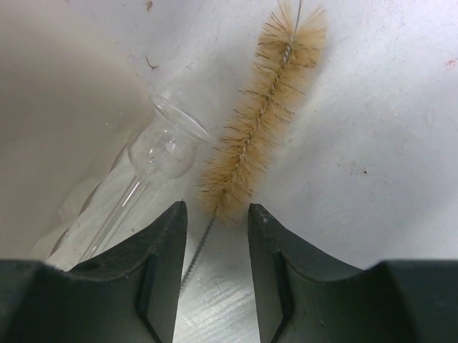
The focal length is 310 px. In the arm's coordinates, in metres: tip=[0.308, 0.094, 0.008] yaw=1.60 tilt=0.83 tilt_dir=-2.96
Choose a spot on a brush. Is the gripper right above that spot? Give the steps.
Brush: at (291, 39)
Going straight down, the gripper lands at: (218, 207)
Error right in the picture ≈ 0.034 m
Error up in the picture ≈ 0.079 m
Picture right, in the arm's axes = (cos(yaw), sin(yaw)) = (cos(1.60), sin(1.60)) = (-0.029, 1.000)
Picture up, in the arm's axes = (-sin(yaw), cos(yaw)) = (-1.000, -0.029)
Move = error right × picture right + error up × picture up = 0.034 × (-0.029, 1.000) + 0.079 × (-1.000, -0.029) = (-0.080, 0.032) m
Target = tip + move = (0.308, 0.094) + (-0.080, 0.032) = (0.228, 0.126) m
Distance to move = √((-0.080)² + 0.032²) = 0.086 m
Lined up (within 0.02 m)? 0.086 ≥ 0.02, so no
